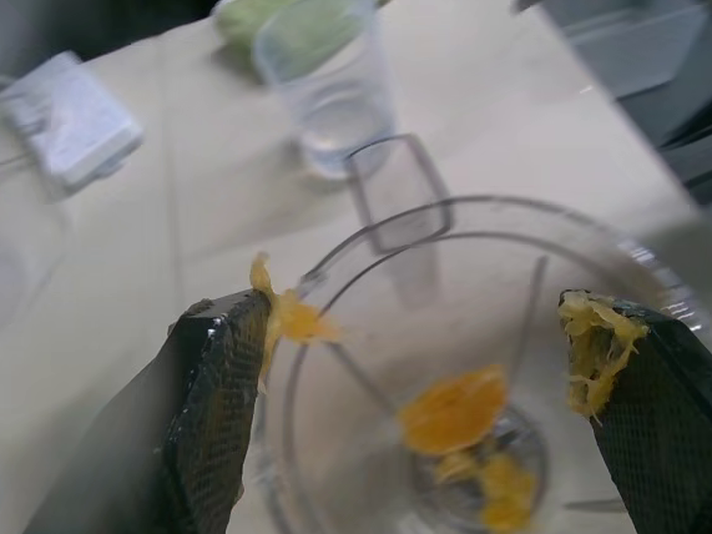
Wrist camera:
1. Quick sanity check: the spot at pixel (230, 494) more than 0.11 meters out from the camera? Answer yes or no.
No.
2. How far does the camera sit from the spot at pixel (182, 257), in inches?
The camera is 16.0 inches from the spot at pixel (182, 257).
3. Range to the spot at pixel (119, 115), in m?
Depth: 0.487 meters.
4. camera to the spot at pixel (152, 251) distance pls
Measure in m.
Approximately 0.417 meters.
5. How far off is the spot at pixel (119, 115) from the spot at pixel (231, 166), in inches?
5.6 inches or so.
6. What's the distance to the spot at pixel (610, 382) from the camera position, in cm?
It's about 8.3 centimeters away.
